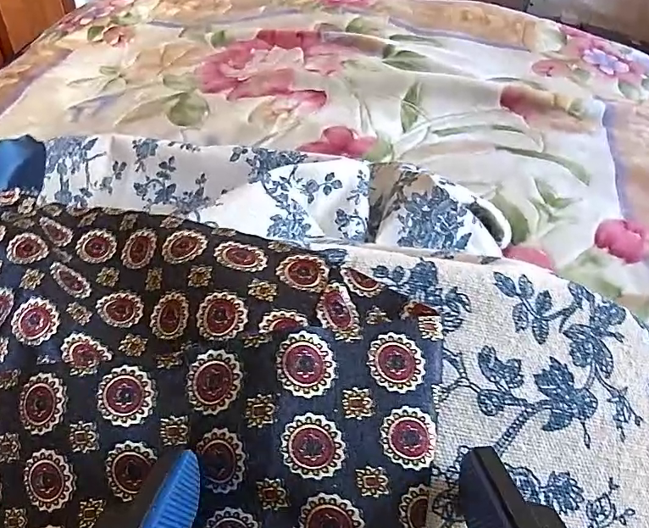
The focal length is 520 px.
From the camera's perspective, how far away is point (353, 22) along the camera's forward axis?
985 mm

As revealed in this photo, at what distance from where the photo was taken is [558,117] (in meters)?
0.77

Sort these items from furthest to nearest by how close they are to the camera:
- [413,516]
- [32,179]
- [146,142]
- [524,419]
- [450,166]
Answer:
[450,166], [146,142], [32,179], [524,419], [413,516]

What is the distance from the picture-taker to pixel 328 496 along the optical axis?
11.0cm

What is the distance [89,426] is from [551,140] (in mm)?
753

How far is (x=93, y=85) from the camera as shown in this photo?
2.765 ft

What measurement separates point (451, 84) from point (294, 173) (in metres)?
0.49

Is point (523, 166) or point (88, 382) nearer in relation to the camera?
point (88, 382)

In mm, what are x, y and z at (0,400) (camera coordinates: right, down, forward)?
(-92, 36, 126)

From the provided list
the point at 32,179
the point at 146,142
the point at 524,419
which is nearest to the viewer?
the point at 524,419

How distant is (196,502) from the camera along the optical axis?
105 mm

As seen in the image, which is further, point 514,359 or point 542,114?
point 542,114

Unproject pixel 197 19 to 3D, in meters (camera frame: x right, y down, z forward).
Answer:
(-0.262, -0.519, 1.007)

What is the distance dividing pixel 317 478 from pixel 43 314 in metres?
0.09

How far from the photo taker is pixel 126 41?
3.116 feet

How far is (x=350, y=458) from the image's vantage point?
0.12 metres

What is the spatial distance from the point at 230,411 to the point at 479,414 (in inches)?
2.69

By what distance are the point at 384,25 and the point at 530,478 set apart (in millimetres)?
1001

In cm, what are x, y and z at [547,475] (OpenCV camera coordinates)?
(6.1, 5.6, 12.7)

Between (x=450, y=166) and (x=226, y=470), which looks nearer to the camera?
(x=226, y=470)

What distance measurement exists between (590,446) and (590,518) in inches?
0.85

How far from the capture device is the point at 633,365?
148 mm

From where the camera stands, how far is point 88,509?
0.361 ft
